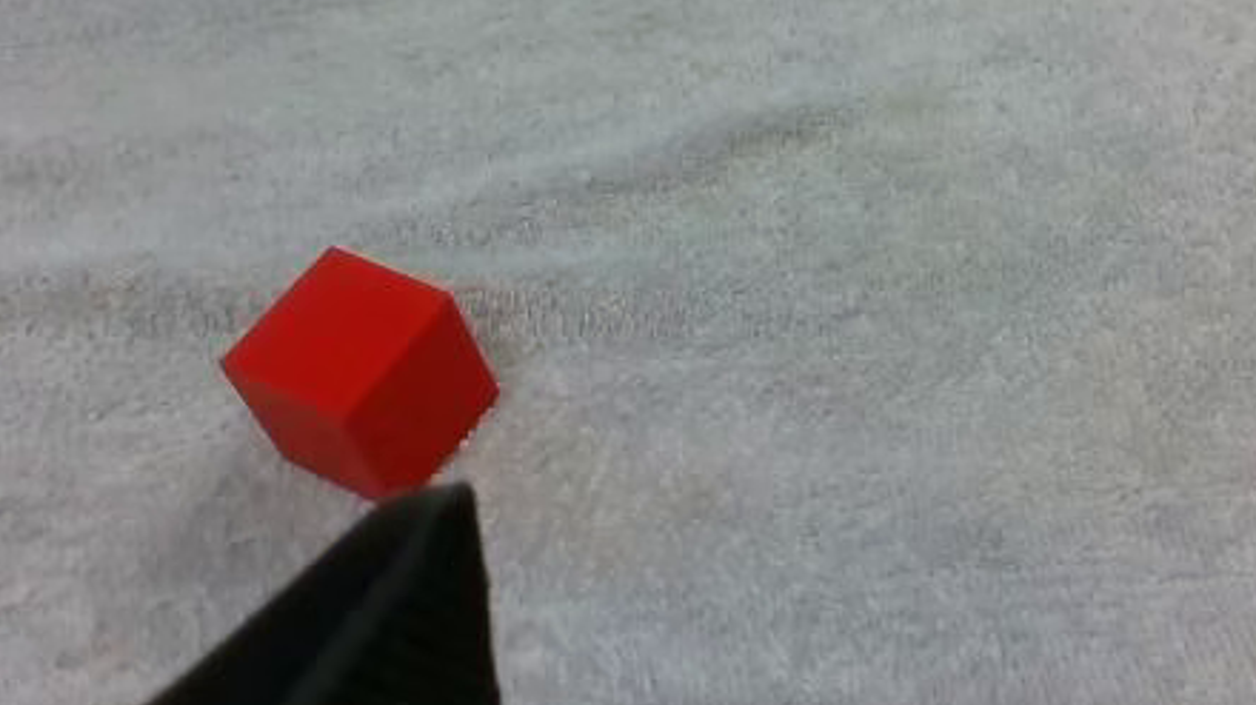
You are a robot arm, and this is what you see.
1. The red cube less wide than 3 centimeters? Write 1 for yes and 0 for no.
0
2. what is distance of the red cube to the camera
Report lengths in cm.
37.6
